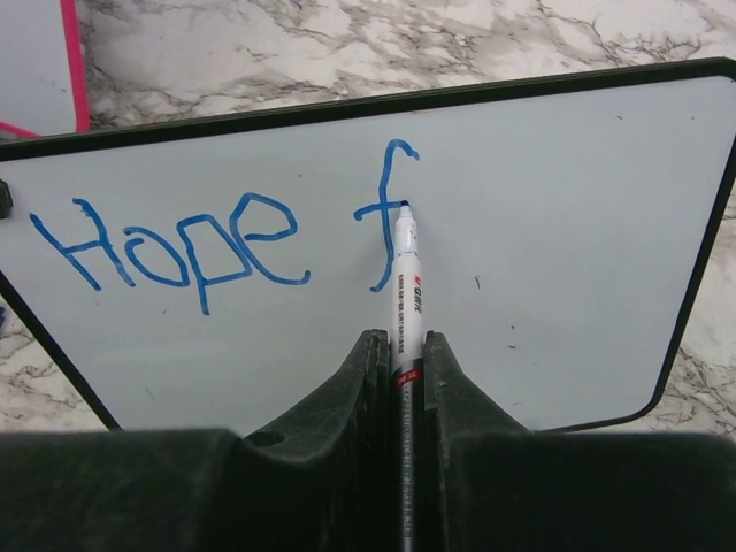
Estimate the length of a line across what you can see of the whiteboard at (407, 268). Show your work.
Actual size ≈ 29.5 cm
Edge pixels: (18, 312), (713, 235)
Size in the image = √((713 - 18)² + (312 - 235)²) = 699 px
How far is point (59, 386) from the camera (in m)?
0.321
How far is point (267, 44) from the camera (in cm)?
40.8
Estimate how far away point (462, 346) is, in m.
0.244
